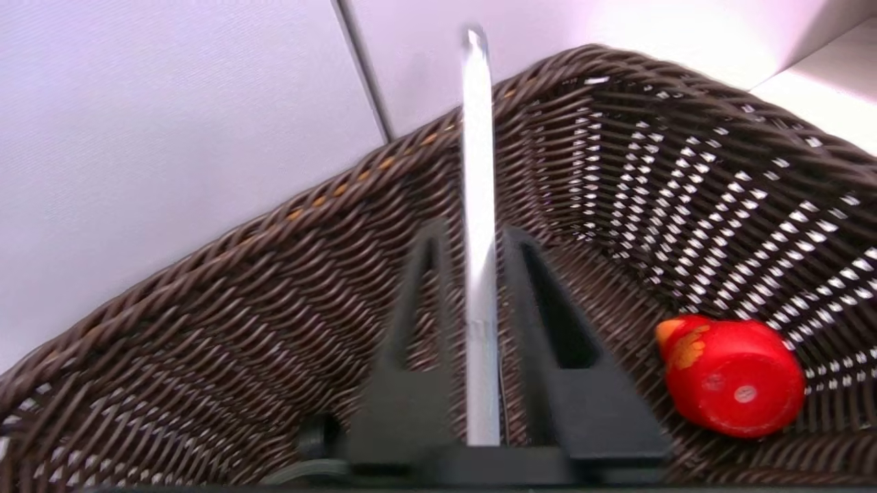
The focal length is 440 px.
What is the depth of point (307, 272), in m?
0.181
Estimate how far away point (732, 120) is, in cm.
16.1
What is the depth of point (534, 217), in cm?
23.7
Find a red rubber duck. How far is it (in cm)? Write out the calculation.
Pixel: (734, 376)
Endpoints: (723, 433), (733, 320)
Size in the image = √((733 − 723)² + (433 − 320)²) = 113 px
True size ≈ 4.5 cm
Distance = focal length × true size ÷ size in the image = 440 × 4.5 ÷ 113 = 17.5 cm
